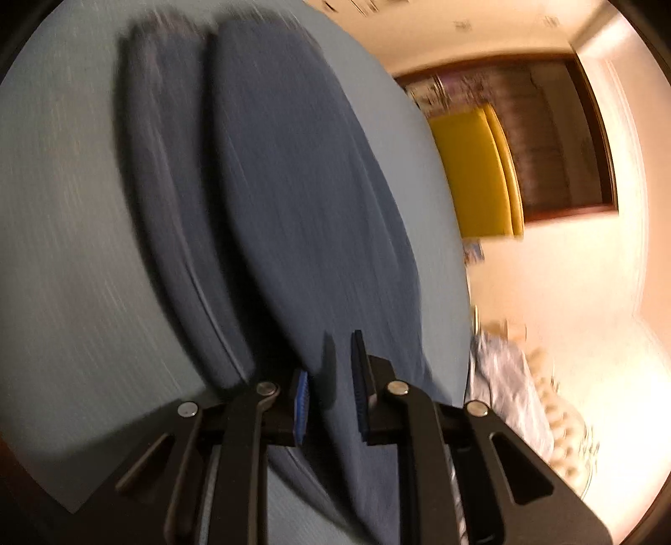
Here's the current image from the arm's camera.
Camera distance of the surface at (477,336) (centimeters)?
~165.2 cm.

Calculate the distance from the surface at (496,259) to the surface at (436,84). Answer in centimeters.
~185.2 cm.

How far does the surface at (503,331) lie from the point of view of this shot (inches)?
~87.8 in.

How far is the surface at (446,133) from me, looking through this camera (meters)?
~1.353 m.

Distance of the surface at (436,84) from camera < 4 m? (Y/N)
Y.

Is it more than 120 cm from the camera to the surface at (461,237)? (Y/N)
Y.

